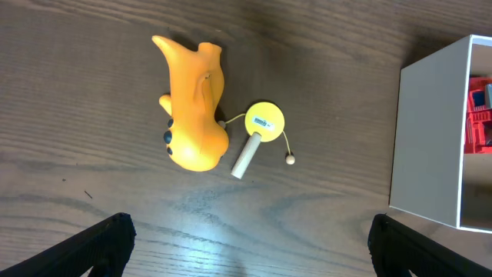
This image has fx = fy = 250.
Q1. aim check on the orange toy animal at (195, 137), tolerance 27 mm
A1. no

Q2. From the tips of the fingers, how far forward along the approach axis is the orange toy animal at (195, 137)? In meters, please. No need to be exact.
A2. 0.16 m

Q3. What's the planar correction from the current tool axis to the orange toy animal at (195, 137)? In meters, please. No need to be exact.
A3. 0.05 m to the left / 0.04 m down

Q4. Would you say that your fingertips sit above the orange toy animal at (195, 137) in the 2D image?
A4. no

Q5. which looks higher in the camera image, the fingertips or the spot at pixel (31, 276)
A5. the fingertips

